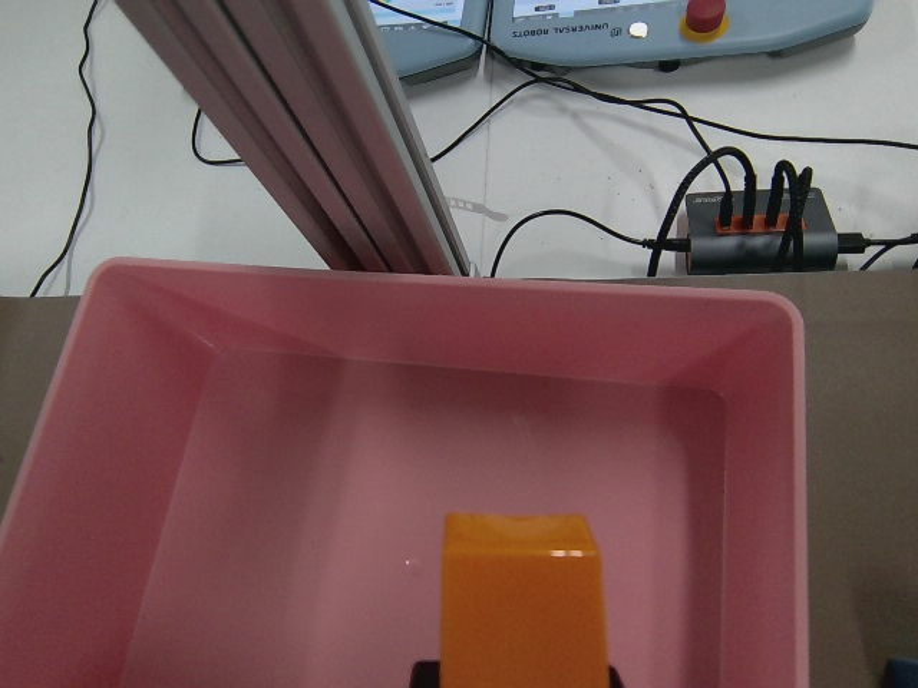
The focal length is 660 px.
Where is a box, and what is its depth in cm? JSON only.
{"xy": [260, 440], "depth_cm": 38.7}
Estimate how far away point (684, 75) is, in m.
0.554
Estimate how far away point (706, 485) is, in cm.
33.0
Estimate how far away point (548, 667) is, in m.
0.120
